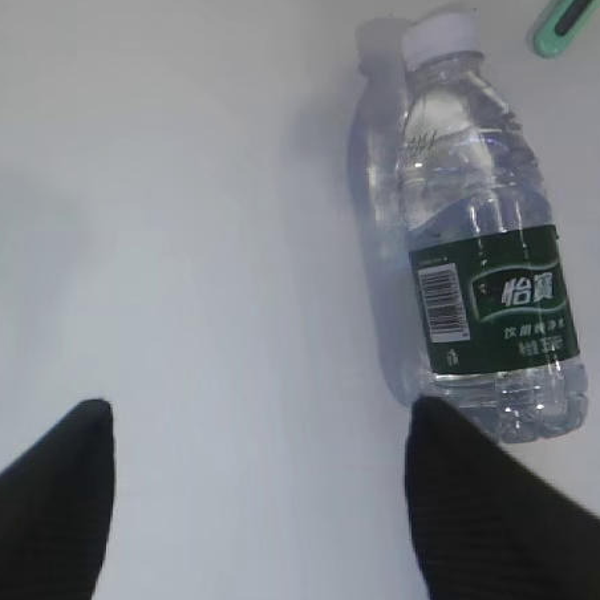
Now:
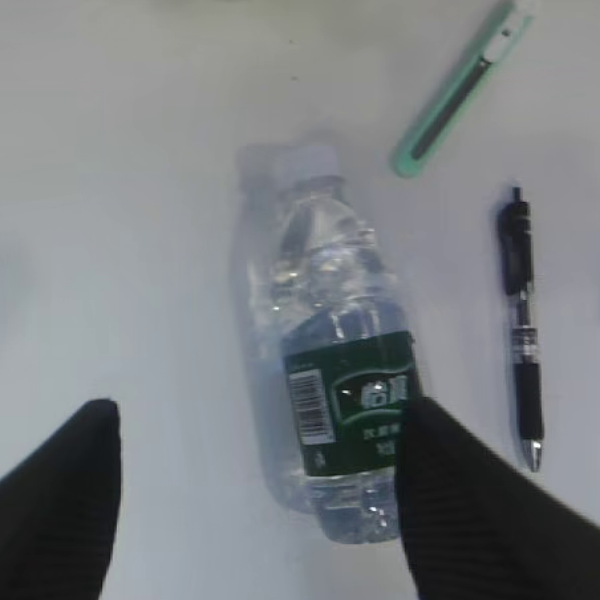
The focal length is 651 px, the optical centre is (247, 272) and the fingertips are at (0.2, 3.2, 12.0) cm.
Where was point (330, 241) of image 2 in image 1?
[465, 127]
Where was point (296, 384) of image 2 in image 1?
[427, 279]
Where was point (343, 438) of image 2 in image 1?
[480, 336]
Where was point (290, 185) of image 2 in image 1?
[419, 63]
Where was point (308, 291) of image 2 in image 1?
[439, 182]
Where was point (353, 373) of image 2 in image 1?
[493, 269]
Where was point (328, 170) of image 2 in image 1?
[464, 45]
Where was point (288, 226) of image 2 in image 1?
[416, 111]
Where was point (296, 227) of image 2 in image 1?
[425, 112]
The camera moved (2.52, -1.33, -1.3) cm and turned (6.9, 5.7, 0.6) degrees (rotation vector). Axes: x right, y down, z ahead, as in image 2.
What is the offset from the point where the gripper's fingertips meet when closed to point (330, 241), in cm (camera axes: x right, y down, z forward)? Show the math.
In image 1: (465, 127)
Lens distortion: small
Without the rotation = (465, 127) rotated by (-6.9, -5.7, -0.6) degrees = (391, 209)
Shift in x = 391 - 330 = 61 px
Pixels from centre = 391 - 247 = 144 px
Depth = (focal length · move right - pixels from centre · move ahead) / shift = (651 · 2.52 - 144 · (-1.3)) / 61 = (1640.52 - (-187.2)) / 61 = 1827.72 / 61 = 30.0 cm
Right of the camera = (x - centre x) · depth / focal length = (330 - 247) · 30.0 / 651 = 3.8 cm
Down from the camera = (y - centre y) · depth / focal length = (241 - 272) · 30.0 / 651 = -1.4 cm
Offset = (right, down, depth) - fingertips = (3.8, -1.4, 30.0) - (0.2, 3.2, 12.0) = (3.6, -4.6, 18.0) cm
Is that point where the fingertips would close? no
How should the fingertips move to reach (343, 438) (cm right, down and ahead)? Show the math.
In image 1: (480, 336)
Lens distortion: small
Without the rotation = (480, 336) rotated by (-6.9, -5.7, -0.6) degrees = (414, 411)
Shift in x = 414 - 343 = 71 px
Pixels from centre = 414 - 247 = 167 px
Depth = (focal length · move right - pixels from centre · move ahead) / shift = (651 · 2.52 - 167 · (-1.3)) / 71 = (1640.52 - (-217.1)) / 71 = 1857.62 / 71 = 26.2 cm
Right of the camera = (x - centre x) · depth / focal length = (343 - 247) · 26.2 / 651 = 3.9 cm
Down from the camera = (y - centre y) · depth / focal length = (438 - 272) · 26.2 / 651 = 6.7 cm
Offset = (right, down, depth) - fingertips = (3.9, 6.7, 26.2) - (0.2, 3.2, 12.0) = (3.7, 3.5, 14.2) cm
Is that point where the fingertips would close? no
